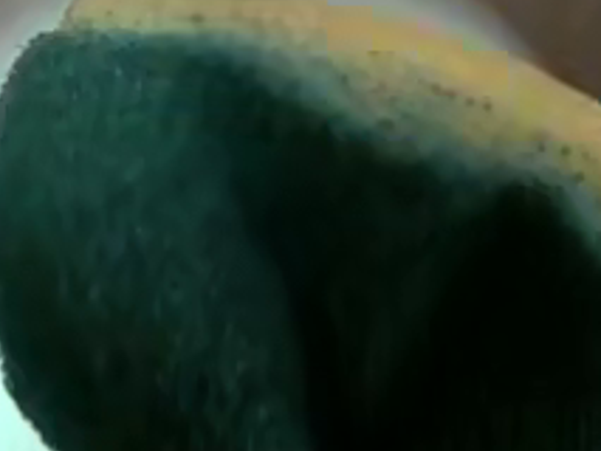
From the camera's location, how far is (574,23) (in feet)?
0.804

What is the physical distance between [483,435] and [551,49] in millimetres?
189

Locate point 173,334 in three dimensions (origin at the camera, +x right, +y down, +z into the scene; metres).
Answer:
(-0.010, 0.009, 0.074)

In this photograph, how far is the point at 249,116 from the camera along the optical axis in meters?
0.076

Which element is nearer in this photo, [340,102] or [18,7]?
[340,102]

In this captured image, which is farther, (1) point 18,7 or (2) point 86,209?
(1) point 18,7

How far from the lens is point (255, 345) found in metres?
0.074

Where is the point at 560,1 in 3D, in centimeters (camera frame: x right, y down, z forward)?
(6.8, -5.9, 24.2)

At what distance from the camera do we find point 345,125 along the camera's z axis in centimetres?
7.4

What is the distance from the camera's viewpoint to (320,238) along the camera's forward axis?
0.244 feet

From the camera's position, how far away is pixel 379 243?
7.3cm

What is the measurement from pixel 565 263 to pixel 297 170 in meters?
0.022

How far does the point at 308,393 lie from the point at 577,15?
198 millimetres

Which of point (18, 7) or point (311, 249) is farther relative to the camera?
point (18, 7)

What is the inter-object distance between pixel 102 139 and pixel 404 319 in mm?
29

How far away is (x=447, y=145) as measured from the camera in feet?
0.238

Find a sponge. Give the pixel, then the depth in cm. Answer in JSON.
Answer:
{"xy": [356, 317], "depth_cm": 7.4}

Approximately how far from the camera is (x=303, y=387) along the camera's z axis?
0.075 m
